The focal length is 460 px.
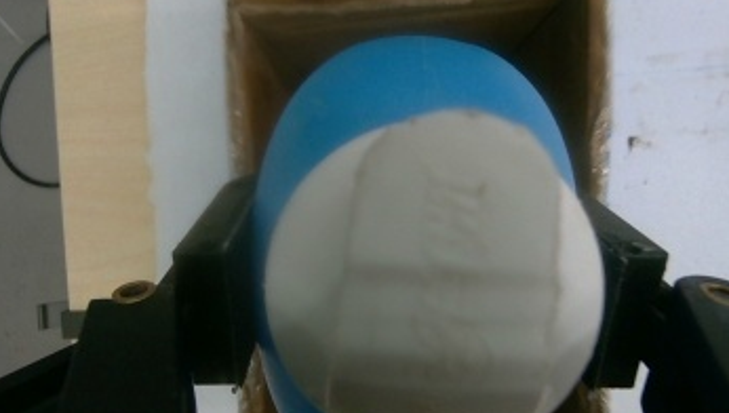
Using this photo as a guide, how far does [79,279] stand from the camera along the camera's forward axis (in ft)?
1.082

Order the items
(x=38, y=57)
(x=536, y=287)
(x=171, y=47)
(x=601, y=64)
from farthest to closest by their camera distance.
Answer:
(x=38, y=57), (x=171, y=47), (x=601, y=64), (x=536, y=287)

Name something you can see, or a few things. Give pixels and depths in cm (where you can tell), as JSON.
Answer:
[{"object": "broad white cap", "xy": [432, 274], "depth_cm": 6.4}, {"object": "blue bottle", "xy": [409, 110]}]

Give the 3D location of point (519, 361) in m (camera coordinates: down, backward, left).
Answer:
(0.021, -0.064, -0.021)

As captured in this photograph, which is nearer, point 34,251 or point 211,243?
point 211,243

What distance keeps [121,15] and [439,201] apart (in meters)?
0.333

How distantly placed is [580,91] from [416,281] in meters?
0.087

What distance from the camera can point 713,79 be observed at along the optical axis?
0.265 meters

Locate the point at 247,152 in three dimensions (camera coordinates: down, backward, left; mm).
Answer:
(-15, -130, 33)

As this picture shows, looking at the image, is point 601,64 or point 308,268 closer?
point 308,268

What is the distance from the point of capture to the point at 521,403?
0.066m

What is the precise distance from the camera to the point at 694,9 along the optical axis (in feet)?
0.865

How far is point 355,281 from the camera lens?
65 millimetres

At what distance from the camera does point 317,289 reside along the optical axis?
0.067 m

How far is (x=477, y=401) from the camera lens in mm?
66

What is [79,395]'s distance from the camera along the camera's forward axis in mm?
55
